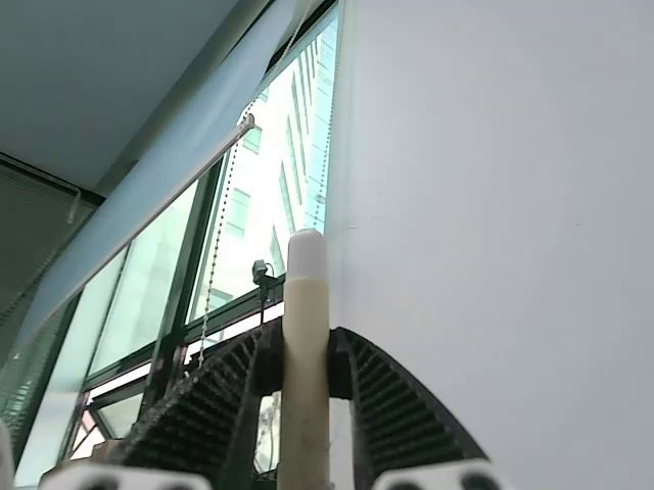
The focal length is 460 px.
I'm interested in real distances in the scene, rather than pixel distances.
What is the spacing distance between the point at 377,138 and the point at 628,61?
430 millimetres

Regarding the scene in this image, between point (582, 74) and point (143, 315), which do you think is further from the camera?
point (143, 315)

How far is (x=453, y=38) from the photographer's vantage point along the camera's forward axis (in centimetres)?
84.0

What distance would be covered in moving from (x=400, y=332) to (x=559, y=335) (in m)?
0.218

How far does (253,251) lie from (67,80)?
1023 mm

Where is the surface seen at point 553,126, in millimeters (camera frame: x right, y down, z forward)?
(281, -155, 600)

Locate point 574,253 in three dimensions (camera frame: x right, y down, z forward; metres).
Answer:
(0.263, 0.009, 0.511)

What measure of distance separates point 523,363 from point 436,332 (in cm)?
12.4

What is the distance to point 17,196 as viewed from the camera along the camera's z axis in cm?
234.3

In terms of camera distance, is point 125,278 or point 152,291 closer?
point 152,291

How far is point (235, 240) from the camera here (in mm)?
1407

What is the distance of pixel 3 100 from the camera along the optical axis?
5.680ft

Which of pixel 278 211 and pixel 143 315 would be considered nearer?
pixel 278 211

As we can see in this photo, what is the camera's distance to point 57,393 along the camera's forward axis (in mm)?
2000

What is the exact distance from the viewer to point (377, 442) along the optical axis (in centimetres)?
8.6

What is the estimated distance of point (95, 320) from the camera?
6.700 ft

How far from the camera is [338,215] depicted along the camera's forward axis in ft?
2.880

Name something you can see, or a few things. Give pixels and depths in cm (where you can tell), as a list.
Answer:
- window (277, 204)
- cream pen (308, 296): 13.0 cm
